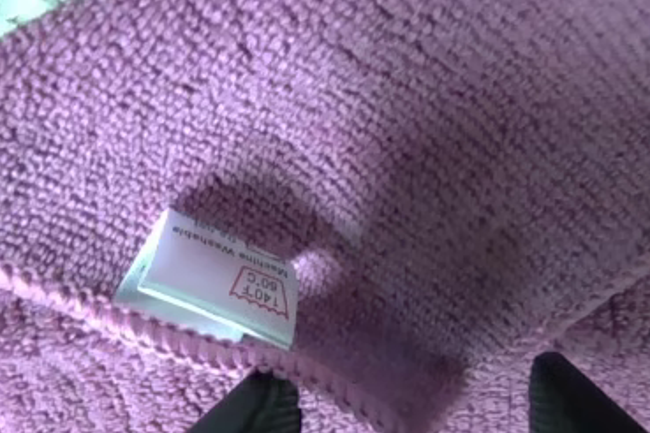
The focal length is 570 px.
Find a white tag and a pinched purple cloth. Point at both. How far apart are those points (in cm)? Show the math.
White tag: pixel (206, 280), depth ≈ 8.7 cm
Pinched purple cloth: pixel (575, 101), depth ≈ 8.5 cm
Difference in the image plane ≈ 6.2 cm
Depth difference = 8.7 - 8.5 = 0.2 cm
Straight-line distance = √(difference in the image plane² + depth difference²) = √(6.2² + 0.2²) = 6.2 cm
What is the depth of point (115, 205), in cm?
9.0
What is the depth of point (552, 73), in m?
0.082
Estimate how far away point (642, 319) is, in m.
0.104
